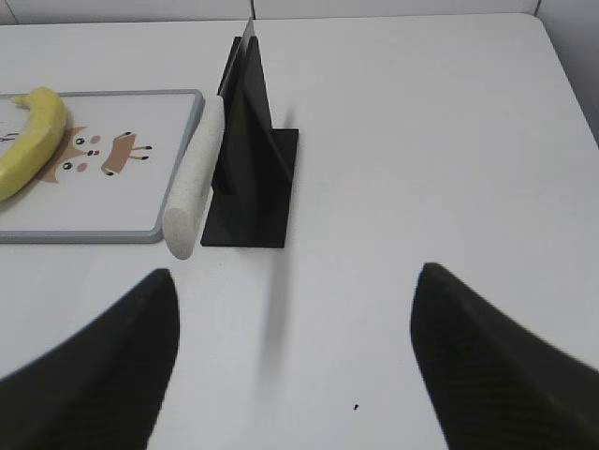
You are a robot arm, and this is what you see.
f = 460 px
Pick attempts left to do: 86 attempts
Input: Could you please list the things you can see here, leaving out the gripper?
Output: A banana-shaped object, a tray with an animal picture, a pale rounded bar, a black stand and a table.
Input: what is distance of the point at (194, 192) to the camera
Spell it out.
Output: eleven inches
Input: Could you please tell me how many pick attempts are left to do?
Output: 86 attempts
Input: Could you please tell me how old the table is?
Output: Sorry, the photo can't show that.
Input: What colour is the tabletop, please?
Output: The tabletop is white.
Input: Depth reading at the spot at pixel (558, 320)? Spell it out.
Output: fourteen inches
